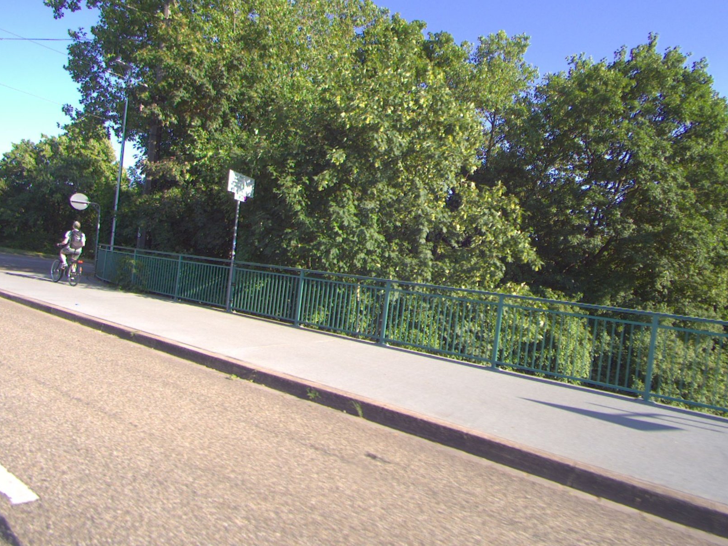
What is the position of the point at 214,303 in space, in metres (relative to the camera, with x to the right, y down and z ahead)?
(-4.86, 0.98, 15.09)

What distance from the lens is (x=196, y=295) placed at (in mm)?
15681

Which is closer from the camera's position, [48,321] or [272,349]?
[272,349]

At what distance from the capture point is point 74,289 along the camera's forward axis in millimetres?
13582

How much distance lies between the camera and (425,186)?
11.9 meters

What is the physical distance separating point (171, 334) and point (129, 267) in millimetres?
8615

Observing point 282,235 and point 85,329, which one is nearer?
point 85,329

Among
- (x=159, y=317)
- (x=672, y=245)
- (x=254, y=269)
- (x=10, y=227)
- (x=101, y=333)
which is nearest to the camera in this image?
(x=101, y=333)

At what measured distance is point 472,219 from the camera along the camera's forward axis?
11363 mm

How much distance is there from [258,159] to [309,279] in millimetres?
3256

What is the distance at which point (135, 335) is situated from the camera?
782 centimetres

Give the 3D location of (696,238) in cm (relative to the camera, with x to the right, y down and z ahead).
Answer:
(1426, -143, 1839)

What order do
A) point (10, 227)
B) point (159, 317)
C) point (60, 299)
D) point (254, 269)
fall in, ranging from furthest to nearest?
point (10, 227) > point (254, 269) > point (60, 299) > point (159, 317)

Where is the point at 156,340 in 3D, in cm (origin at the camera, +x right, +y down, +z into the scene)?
(-333, 105, 746)

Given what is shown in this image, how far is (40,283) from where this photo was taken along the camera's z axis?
14.2 m

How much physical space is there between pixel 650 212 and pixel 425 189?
1807 cm

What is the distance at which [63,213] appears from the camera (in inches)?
1743

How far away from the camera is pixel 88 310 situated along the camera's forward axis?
983 cm

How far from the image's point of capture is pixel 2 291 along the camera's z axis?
11.1m

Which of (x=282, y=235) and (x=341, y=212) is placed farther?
(x=282, y=235)

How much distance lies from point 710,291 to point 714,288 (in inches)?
8.4

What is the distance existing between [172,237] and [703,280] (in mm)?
23078

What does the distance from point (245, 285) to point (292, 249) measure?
3.03m
